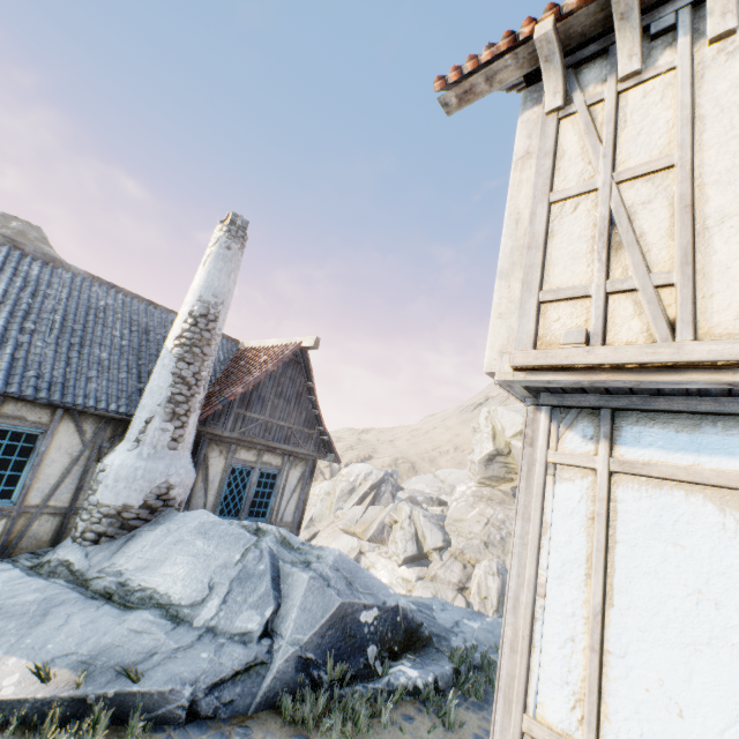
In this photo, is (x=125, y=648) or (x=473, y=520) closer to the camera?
(x=125, y=648)

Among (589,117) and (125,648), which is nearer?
(589,117)

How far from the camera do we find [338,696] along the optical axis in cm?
501

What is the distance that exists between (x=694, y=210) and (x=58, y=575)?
9067 mm

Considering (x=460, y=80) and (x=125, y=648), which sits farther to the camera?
(x=125, y=648)

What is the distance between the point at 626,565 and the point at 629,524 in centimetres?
26

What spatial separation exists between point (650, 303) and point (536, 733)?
2901 millimetres

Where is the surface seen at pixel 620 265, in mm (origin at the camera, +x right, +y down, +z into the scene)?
(1720, -716, 2531)

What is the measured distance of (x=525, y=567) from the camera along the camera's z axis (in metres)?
2.82

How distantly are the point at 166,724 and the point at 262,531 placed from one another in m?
3.43

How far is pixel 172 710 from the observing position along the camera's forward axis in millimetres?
4008

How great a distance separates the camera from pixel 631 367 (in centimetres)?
230

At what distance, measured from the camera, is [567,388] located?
287 cm

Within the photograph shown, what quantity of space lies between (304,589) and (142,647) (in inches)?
81.7

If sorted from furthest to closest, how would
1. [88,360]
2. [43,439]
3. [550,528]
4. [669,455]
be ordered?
[88,360] > [43,439] > [550,528] > [669,455]

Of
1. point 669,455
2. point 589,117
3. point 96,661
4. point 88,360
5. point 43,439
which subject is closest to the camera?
point 669,455

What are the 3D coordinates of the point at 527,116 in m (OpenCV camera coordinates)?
(1.53, -2.47, 3.59)

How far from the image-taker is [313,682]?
16.4 feet

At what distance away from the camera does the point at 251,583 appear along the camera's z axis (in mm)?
5617

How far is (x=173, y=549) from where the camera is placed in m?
6.12

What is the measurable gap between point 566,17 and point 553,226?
189 centimetres

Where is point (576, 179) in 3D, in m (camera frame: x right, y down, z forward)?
(1.67, -1.53, 2.97)

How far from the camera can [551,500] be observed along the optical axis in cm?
286
